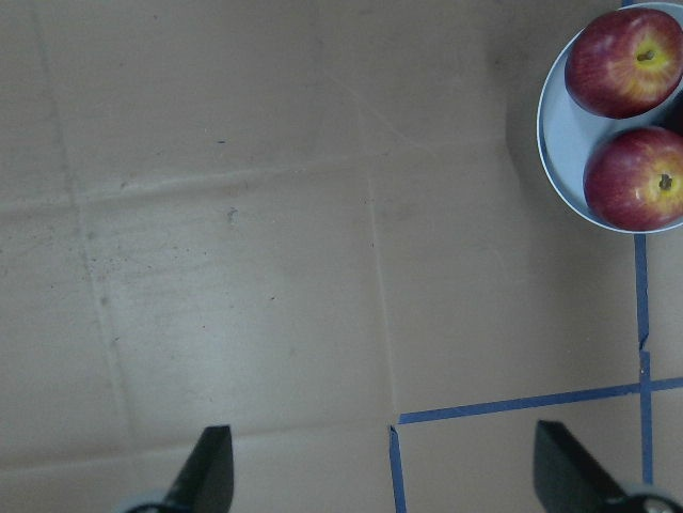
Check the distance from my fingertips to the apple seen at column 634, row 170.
About 31.0 centimetres.

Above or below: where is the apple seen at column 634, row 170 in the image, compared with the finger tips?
Above.

